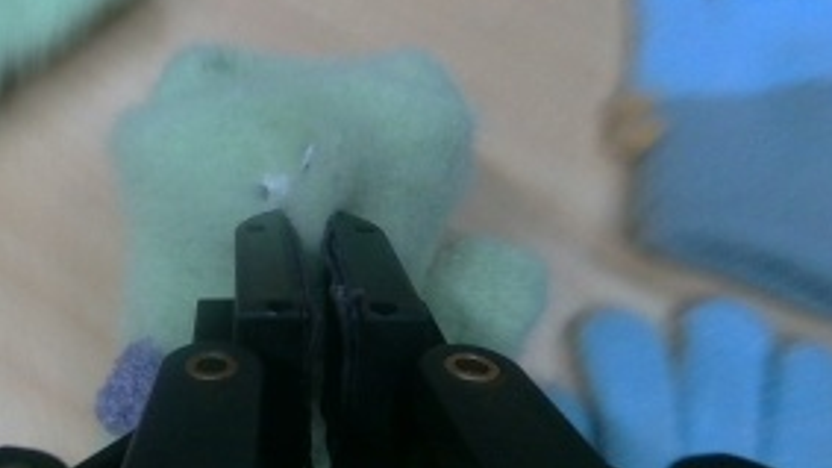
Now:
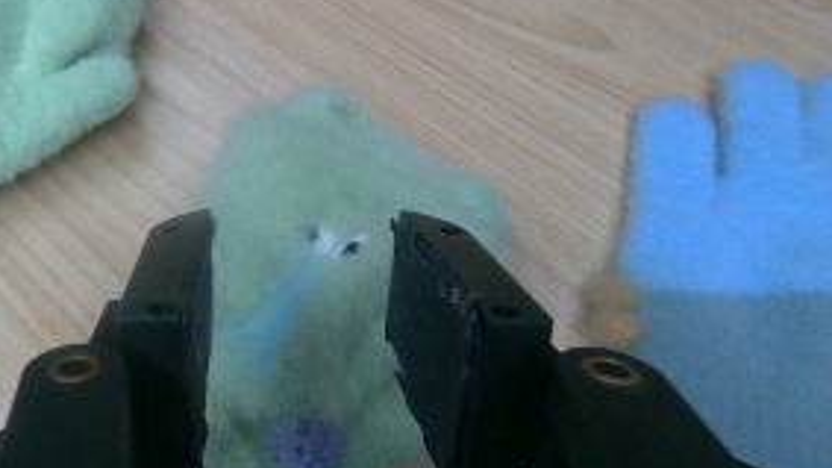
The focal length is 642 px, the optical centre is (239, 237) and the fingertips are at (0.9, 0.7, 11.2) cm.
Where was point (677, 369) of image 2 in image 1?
[692, 164]
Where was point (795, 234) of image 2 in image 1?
[790, 34]
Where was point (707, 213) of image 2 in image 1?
[707, 27]
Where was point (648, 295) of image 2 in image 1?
[661, 105]
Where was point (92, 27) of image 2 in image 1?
out of view
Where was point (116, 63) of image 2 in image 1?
out of view
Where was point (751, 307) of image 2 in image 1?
[755, 103]
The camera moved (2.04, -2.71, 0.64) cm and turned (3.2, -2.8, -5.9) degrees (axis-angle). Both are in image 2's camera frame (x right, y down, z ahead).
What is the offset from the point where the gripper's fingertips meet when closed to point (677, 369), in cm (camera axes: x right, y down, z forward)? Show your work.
Match in image 1: (692, 164)
Lens distortion: small
Without the rotation = (692, 164) rotated by (-3.2, 2.8, 5.9) degrees = (743, 248)
Disparity in y = 248 - 369 = -121 px
Pixels from centre = 248 - 237 = 11 px
Depth = (focal length * move down - pixels from centre * move ahead) / disparity = (642 * (-2.71) - 11 * 0.64) / (-121) = (-1739.82 - 7.04) / (-121) = -1746.86 / (-121) = 14.4 cm
Right of the camera = (x - centre x) * depth / focal length = (677 - 239) * 14.4 / 642 = 9.8 cm
Down from the camera = (y - centre y) * depth / focal length = (369 - 237) * 14.4 / 642 = 3.0 cm
From the fingertips = (right, down, depth) - fingertips = (9.8, 3.0, 14.4) - (0.9, 0.7, 11.2) = (8.9, 2.3, 3.2) cm
If I closed now, would that point be between the fingertips? no
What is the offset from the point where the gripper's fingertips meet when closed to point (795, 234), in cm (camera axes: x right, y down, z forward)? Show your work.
Match in image 1: (790, 34)
Lens distortion: small
Without the rotation = (790, 34) rotated by (-3.2, 2.8, 5.9) degrees = (856, 125)
Disparity in y = 125 - 234 = -109 px
Pixels from centre = 125 - 237 = -112 px
Depth = (focal length * move down - pixels from centre * move ahead) / disparity = (642 * (-2.71) - (-112) * 0.64) / (-109) = (-1739.82 - (-71.68)) / (-109) = -1668.14 / (-109) = 15.3 cm
Right of the camera ~ 13.4 cm
Down from the camera ~ -0.1 cm
From the fingertips = (right, down, depth) - fingertips = (13.4, -0.1, 15.3) - (0.9, 0.7, 11.2) = (12.5, -0.8, 4.1) cm
If I closed now, would that point be between the fingertips? no
